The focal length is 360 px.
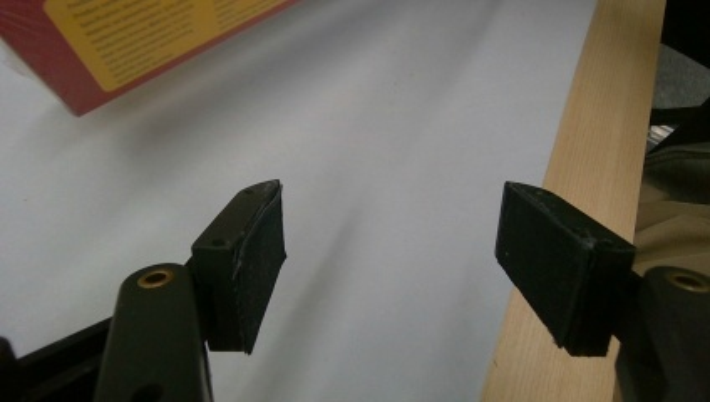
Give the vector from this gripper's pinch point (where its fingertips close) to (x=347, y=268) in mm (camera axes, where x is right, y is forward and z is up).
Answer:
(-13, 58, -30)

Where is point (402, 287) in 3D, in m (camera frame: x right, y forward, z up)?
(0.022, 0.171, -0.040)

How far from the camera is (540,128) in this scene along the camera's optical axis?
220 mm

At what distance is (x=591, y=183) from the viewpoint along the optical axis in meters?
0.232

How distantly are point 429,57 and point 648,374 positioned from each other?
0.670 feet

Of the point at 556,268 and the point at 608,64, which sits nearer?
the point at 556,268

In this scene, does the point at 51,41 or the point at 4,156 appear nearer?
the point at 51,41

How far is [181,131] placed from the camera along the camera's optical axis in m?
0.182

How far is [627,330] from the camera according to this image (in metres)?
0.070

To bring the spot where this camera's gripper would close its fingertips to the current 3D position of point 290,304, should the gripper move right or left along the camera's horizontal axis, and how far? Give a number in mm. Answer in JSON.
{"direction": "left", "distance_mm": 38}

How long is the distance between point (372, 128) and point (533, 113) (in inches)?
4.10

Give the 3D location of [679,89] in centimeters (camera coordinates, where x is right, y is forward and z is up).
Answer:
(106.9, 119.2, 36.9)

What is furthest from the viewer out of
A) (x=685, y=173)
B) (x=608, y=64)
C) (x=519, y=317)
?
(x=685, y=173)

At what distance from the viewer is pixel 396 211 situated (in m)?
0.185

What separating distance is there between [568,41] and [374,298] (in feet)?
0.748

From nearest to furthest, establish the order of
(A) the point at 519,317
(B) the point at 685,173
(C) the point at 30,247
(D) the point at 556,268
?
1. (D) the point at 556,268
2. (C) the point at 30,247
3. (A) the point at 519,317
4. (B) the point at 685,173

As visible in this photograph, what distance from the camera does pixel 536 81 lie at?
0.769ft

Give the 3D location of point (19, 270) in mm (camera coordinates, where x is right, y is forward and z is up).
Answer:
(-137, 147, -28)

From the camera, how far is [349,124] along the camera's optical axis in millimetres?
200

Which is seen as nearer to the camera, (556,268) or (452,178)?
(556,268)

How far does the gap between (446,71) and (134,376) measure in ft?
0.730

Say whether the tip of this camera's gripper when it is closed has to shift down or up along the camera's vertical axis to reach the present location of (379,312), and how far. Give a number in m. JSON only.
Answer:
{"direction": "down", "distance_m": 0.048}

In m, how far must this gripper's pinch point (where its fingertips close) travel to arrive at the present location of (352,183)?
0.077

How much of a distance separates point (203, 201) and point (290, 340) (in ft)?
0.247

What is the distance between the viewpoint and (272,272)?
0.095 m

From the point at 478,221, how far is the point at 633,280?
0.392 feet

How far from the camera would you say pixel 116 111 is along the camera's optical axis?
180mm
